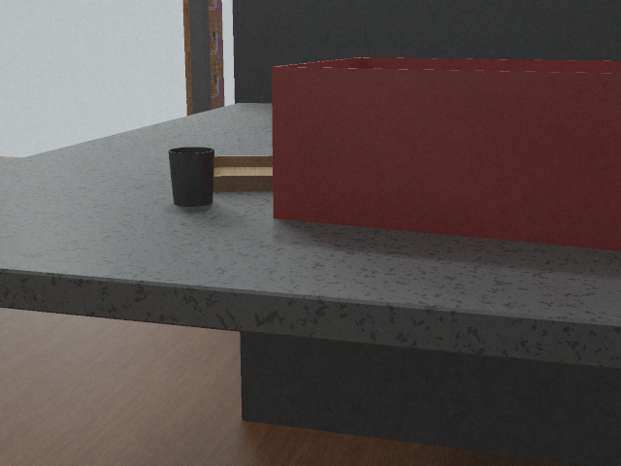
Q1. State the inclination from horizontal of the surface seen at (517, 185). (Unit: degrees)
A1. 90°

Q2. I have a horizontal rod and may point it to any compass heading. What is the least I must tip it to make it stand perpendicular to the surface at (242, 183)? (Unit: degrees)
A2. 0°

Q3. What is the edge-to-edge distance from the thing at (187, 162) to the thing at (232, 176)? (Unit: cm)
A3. 4 cm

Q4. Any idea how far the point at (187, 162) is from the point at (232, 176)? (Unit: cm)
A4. 9 cm

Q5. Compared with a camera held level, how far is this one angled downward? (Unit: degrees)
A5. 14°

